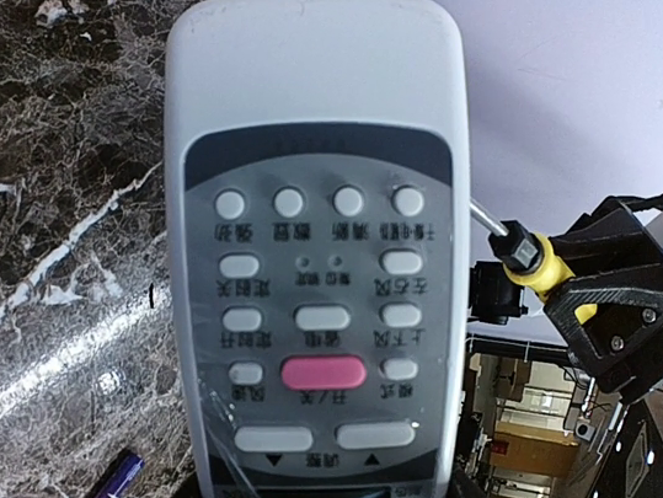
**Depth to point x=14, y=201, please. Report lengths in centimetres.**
About 14.0 centimetres from the camera.

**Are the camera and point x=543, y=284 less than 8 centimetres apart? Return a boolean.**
False

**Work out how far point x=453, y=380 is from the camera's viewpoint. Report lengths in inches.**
I'd estimate 2.9 inches.

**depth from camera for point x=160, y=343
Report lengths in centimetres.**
It's about 21.5 centimetres away.

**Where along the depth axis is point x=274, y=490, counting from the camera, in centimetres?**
It's 7.1 centimetres away.

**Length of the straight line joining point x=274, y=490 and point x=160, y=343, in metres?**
About 0.166 metres.

